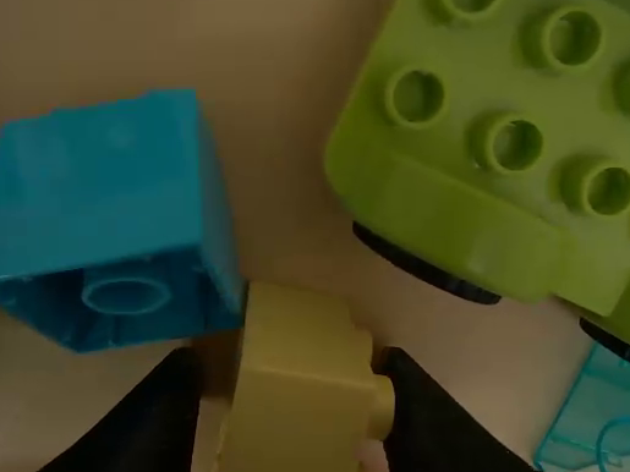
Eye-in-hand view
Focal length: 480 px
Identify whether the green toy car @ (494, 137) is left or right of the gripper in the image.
right

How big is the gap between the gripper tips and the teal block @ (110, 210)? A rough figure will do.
~5cm

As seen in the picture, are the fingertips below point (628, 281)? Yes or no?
yes

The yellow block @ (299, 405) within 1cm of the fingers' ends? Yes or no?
no

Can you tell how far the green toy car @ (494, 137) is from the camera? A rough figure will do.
~7cm

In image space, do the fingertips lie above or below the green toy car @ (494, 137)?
below

